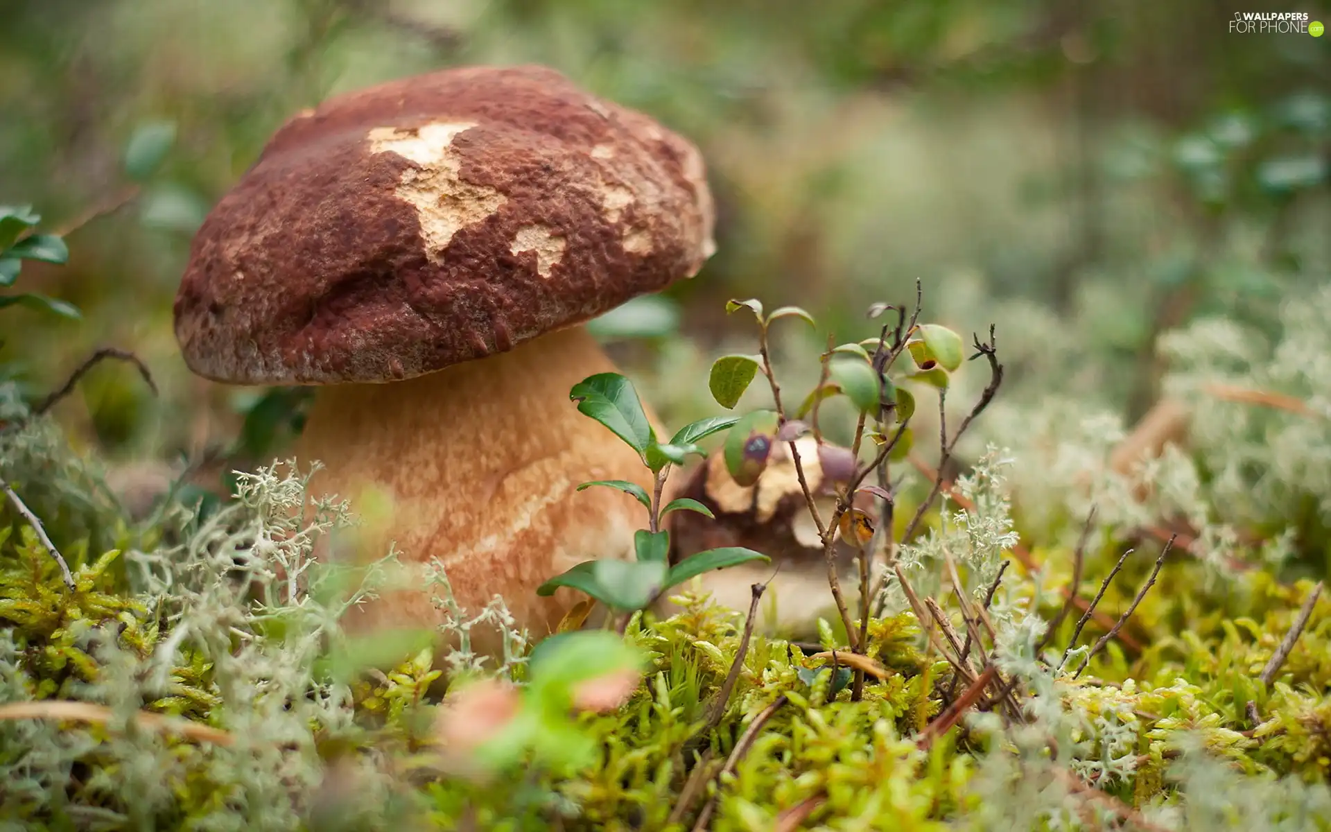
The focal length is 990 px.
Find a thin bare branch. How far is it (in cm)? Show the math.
Location: (963, 428)
Endpoints: (907, 539), (992, 326)
Apparent size = sqrt((992 - 907)^2 + (539 - 326)^2) = 229 px
Real size: about 4.4 cm
Distance from the camera = focal length * real size / apparent size = 990 * 4.4 / 229 = 19.0 cm
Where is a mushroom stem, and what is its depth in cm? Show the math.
Location: (481, 481)
Endpoints: (299, 460), (651, 486)
Apparent size = sqrt((651 - 299)^2 + (486 - 460)^2) = 353 px
Real size: about 8.7 cm
Distance from the camera = focal length * real size / apparent size = 990 * 8.7 / 353 = 24.4 cm
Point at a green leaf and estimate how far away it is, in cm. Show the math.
Location: (578, 659)
Endpoints: (527, 670), (639, 650)
Apparent size = sqrt((639 - 527)^2 + (670 - 650)^2) = 114 px
Real size: about 1.7 cm
Distance from the camera = focal length * real size / apparent size = 990 * 1.7 / 114 = 14.8 cm
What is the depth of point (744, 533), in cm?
24.0
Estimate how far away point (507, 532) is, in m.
0.236
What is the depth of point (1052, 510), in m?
0.313
